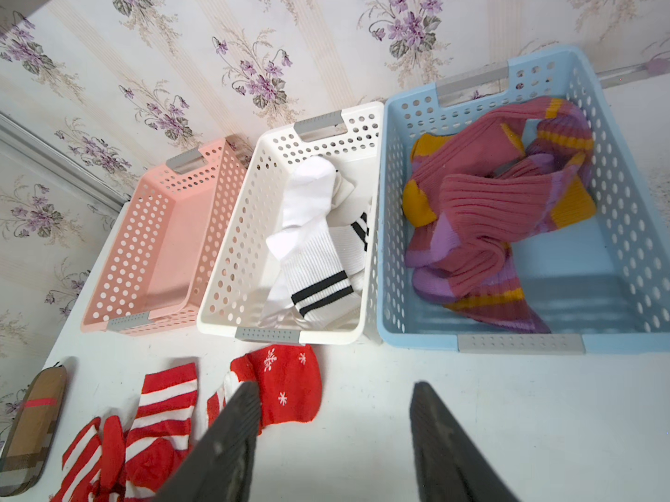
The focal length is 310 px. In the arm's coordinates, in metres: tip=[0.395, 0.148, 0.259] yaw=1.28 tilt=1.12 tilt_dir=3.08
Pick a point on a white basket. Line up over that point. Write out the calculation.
White basket: at (266, 335)
Where the gripper would land: (448, 438)
Gap right in the picture ≈ -0.148 m
Gap up in the picture ≈ 0.079 m
Picture right, in the arm's axes = (cos(yaw), sin(yaw)) = (cos(1.28), sin(1.28)) = (0.287, 0.958)
Picture up, in the arm's axes = (-sin(yaw), cos(yaw)) = (-0.958, 0.287)
Move = gap right × picture right + gap up × picture up = -0.148 × (0.287, 0.958) + 0.079 × (-0.958, 0.287) = (-0.118, -0.119) m
Goal = tip + move = (0.395, 0.148) + (-0.118, -0.119) = (0.277, 0.029) m
Length of the move = √((-0.118)² + (-0.119)²) = 0.168 m
Lined up before the move (within 0.02 m)? 0.168 ≥ 0.02, so no
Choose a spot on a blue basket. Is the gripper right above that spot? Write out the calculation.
Blue basket: at (520, 343)
Where the gripper would land: (448, 438)
Gap right in the picture ≈ 0.071 m
Gap up in the picture ≈ 0.051 m
Picture right, in the arm's axes = (cos(yaw), sin(yaw)) = (cos(1.28), sin(1.28)) = (0.287, 0.958)
Picture up, in the arm's axes = (-sin(yaw), cos(yaw)) = (-0.958, 0.287)
Move = gap right × picture right + gap up × picture up = 0.071 × (0.287, 0.958) + 0.051 × (-0.958, 0.287) = (-0.028, 0.083) m
Goal = tip + move = (0.395, 0.148) + (-0.028, 0.083) = (0.367, 0.231) m
Length of the move = √((-0.028)² + 0.083²) = 0.088 m
Lined up (within 0.02 m)? 0.088 ≥ 0.02, so no
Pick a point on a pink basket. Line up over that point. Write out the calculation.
Pink basket: at (131, 323)
Where the gripper would land: (448, 438)
Gap right in the picture ≈ -0.373 m
Gap up in the picture ≈ 0.119 m
Picture right, in the arm's axes = (cos(yaw), sin(yaw)) = (cos(1.28), sin(1.28)) = (0.287, 0.958)
Picture up, in the arm's axes = (-sin(yaw), cos(yaw)) = (-0.958, 0.287)
Move = gap right × picture right + gap up × picture up = -0.373 × (0.287, 0.958) + 0.119 × (-0.958, 0.287) = (-0.221, -0.323) m
Goal = tip + move = (0.395, 0.148) + (-0.221, -0.323) = (0.174, -0.175) m
Length of the move = √((-0.221)² + (-0.323)²) = 0.391 m
Lined up before the move (within 0.02 m)? 0.391 ≥ 0.02, so no
